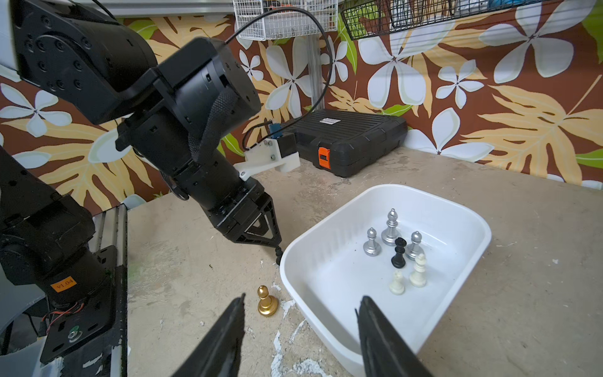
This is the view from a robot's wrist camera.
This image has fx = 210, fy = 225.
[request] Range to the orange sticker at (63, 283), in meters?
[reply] Seen from the camera, the orange sticker at (63, 283) lies at a depth of 0.299 meters.
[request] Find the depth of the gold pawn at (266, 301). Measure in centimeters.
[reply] Looking through the camera, the gold pawn at (266, 301) is about 26.9 centimeters away.
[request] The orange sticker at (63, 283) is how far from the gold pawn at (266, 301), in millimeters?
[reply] Measured in 3D, the distance from the gold pawn at (266, 301) to the orange sticker at (63, 283) is 294 millimeters.
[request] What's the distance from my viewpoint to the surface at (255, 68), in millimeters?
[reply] Relative to the camera, the surface at (255, 68) sits at a depth of 695 millimeters.
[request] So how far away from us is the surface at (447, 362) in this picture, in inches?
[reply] The surface at (447, 362) has a depth from the camera of 8.1 inches.
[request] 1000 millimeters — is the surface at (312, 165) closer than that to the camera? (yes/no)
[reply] Yes
